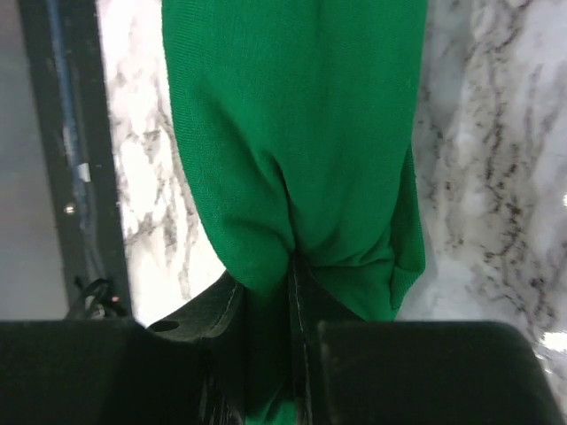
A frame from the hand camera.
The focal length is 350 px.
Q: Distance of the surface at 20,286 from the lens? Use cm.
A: 46.3 centimeters.
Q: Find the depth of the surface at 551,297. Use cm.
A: 12.0 centimeters.
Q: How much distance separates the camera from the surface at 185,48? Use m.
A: 0.091 meters.
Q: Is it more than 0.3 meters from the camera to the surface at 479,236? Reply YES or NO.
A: NO.
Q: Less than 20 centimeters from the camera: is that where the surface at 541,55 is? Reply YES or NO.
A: YES.
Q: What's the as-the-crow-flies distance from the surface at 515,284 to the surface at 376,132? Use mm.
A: 77 millimeters.
